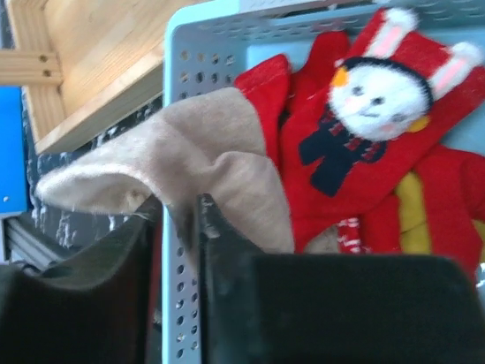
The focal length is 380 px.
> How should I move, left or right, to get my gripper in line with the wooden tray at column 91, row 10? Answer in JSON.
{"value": "left"}
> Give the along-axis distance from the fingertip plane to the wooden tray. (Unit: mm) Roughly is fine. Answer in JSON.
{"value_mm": 362}
